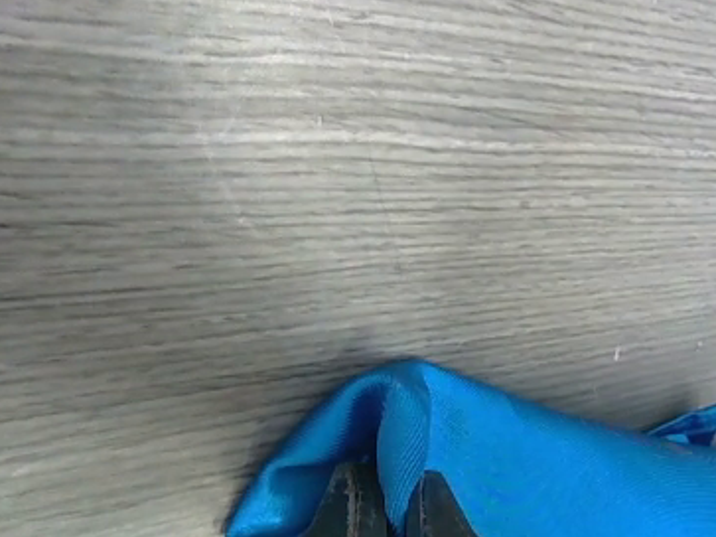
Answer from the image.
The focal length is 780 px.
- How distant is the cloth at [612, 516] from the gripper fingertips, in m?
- 0.060m
